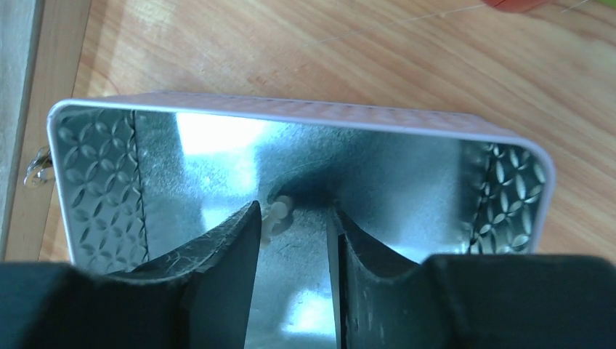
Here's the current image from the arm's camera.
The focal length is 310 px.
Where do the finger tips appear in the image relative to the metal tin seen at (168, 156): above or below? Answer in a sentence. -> In the image, the finger tips are below the metal tin seen at (168, 156).
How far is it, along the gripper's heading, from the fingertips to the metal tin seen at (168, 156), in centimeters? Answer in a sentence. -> To be level with the metal tin seen at (168, 156), the gripper must still advance 2.8 cm.
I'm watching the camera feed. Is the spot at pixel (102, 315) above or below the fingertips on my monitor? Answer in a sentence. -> In the picture, the spot at pixel (102, 315) is below the fingertips.
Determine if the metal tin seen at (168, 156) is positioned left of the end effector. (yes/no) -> Yes
